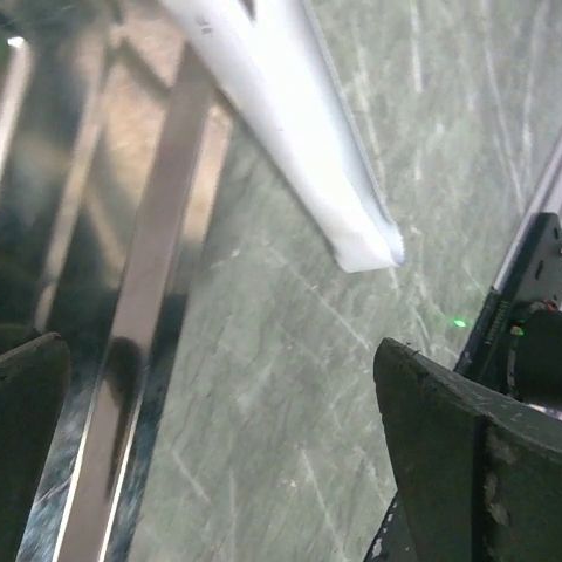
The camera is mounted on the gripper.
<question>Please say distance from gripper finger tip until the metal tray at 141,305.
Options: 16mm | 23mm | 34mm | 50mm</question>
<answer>34mm</answer>
